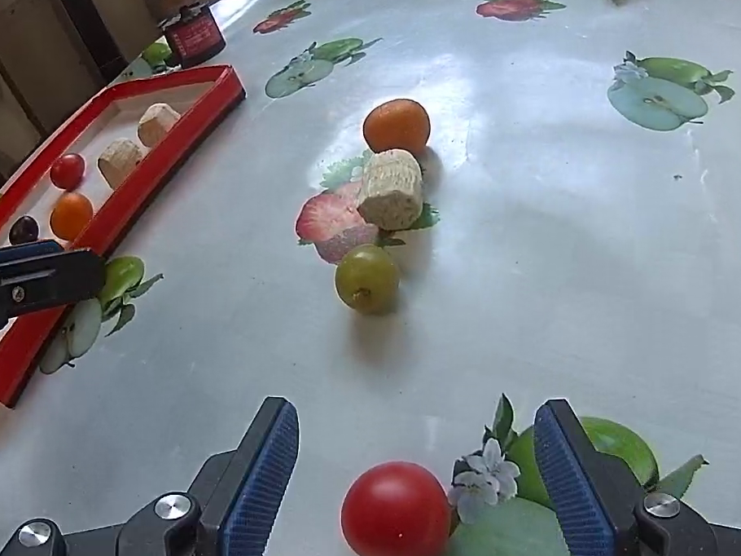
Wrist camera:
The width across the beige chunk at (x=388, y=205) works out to 0.028 m.
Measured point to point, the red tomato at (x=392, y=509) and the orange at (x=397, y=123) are 0.184 m apart.
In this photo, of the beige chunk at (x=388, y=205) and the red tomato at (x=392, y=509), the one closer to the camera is the red tomato.
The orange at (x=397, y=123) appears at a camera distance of 0.245 m.
